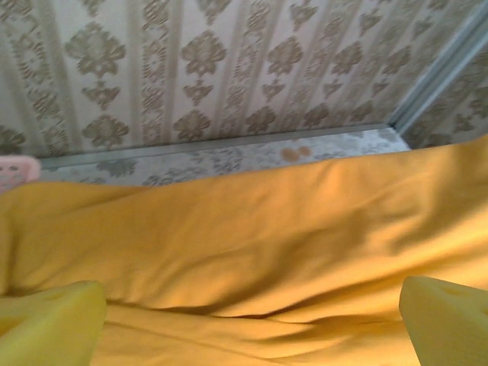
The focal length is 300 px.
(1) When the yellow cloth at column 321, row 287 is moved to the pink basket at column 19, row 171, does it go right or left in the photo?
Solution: left
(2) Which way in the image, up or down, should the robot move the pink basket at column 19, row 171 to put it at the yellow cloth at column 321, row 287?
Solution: down
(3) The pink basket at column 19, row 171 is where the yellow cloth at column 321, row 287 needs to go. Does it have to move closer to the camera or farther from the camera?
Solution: farther
